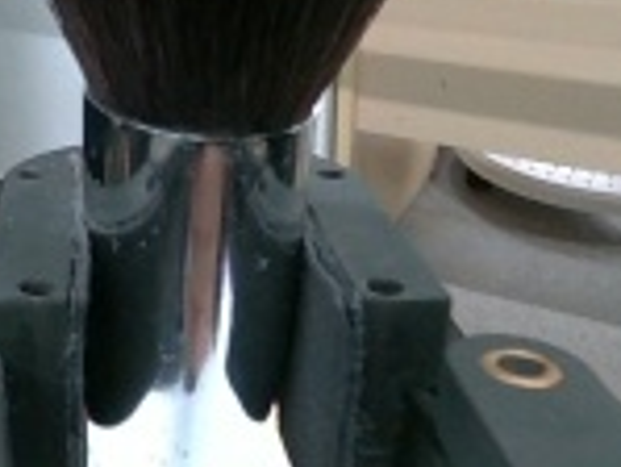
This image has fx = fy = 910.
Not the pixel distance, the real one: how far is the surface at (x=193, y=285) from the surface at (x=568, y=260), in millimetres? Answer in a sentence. Taking depth into account, the surface at (x=193, y=285) and the surface at (x=568, y=260) are 1786 millimetres apart.
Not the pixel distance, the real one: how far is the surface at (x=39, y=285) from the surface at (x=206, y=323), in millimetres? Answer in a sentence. Taking depth into account, the surface at (x=39, y=285) and the surface at (x=206, y=323) are 17 millimetres apart.
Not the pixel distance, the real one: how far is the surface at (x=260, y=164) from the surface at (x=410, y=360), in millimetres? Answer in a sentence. Taking depth into account, the surface at (x=260, y=164) and the surface at (x=410, y=360) are 21 millimetres apart.
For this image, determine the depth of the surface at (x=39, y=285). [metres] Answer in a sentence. The camera is separated from the surface at (x=39, y=285) by 0.078 metres.
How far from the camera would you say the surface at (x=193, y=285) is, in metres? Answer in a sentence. In camera coordinates, the surface at (x=193, y=285) has a depth of 0.086 metres.
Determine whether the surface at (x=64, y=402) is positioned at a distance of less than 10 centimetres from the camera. yes
